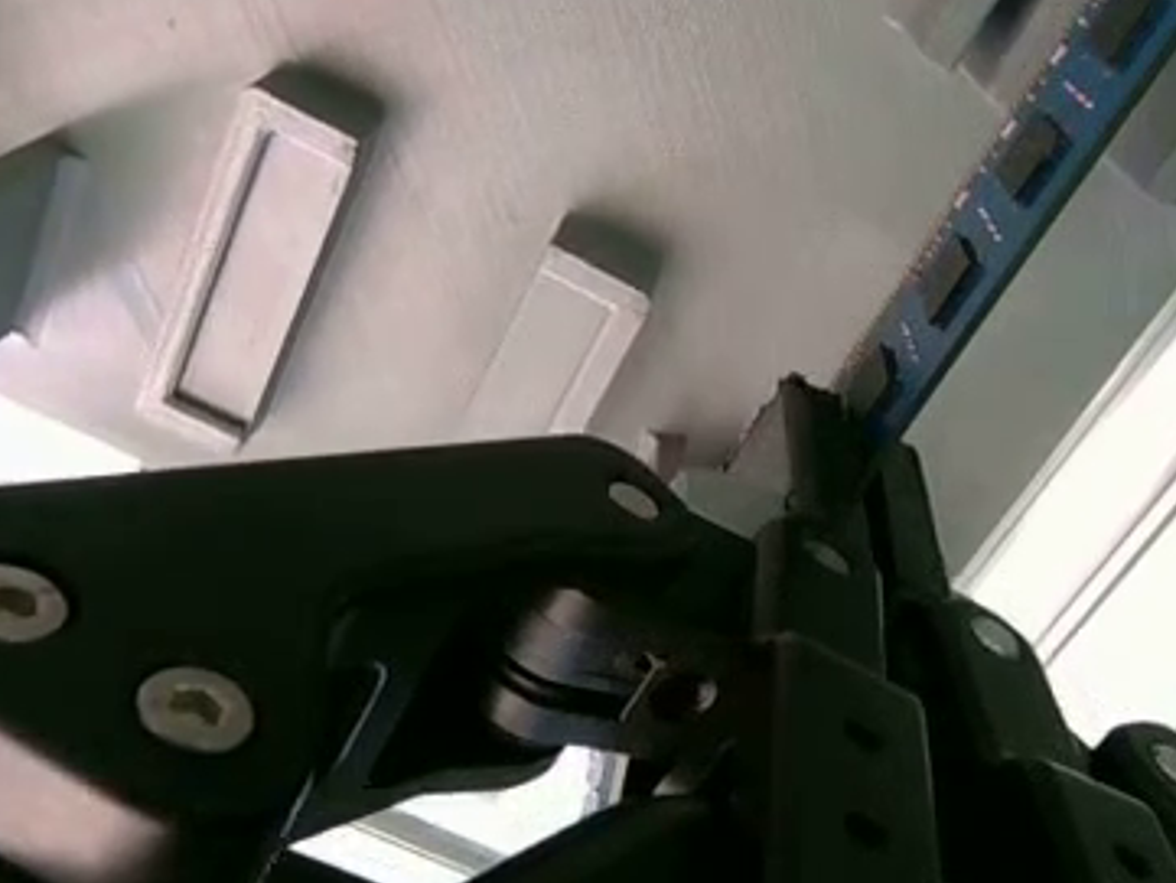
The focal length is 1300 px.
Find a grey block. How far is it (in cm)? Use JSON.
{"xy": [301, 128], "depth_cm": 18.2}
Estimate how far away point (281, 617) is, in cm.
8.5
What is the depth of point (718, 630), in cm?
11.7
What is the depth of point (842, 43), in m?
0.186
